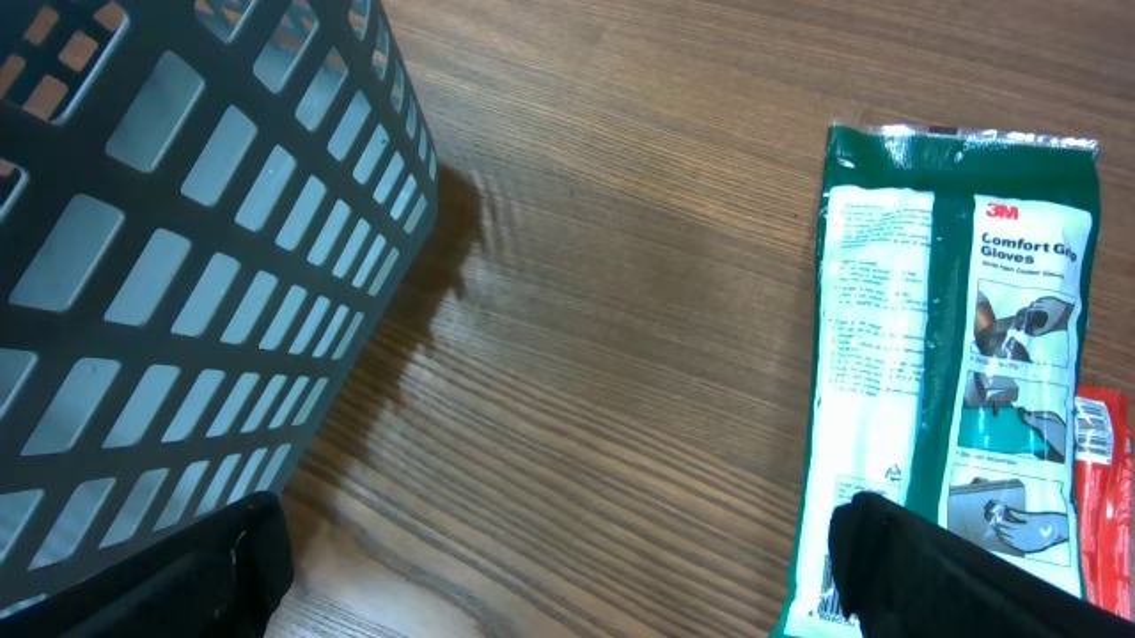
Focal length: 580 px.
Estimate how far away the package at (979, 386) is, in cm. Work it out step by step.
Real size ≈ 12.4 cm
Edges: (814, 379), (1071, 391)
Size in the image = √((1071 − 814)² + (391 − 379)²) = 257 px
Depth = focal length × real size / size in the image = 580 × 12.4 / 257 = 28.0 cm
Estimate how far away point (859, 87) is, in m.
0.340
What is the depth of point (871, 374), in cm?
28.9
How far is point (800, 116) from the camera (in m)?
0.340
